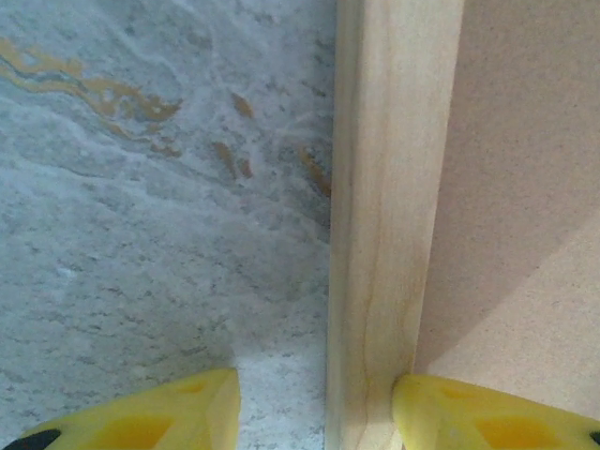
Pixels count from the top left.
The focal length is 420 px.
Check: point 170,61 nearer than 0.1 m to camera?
Yes.
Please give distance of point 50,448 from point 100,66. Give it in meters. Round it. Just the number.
0.06
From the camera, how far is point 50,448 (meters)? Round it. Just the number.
0.06
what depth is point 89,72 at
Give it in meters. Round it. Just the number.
0.07
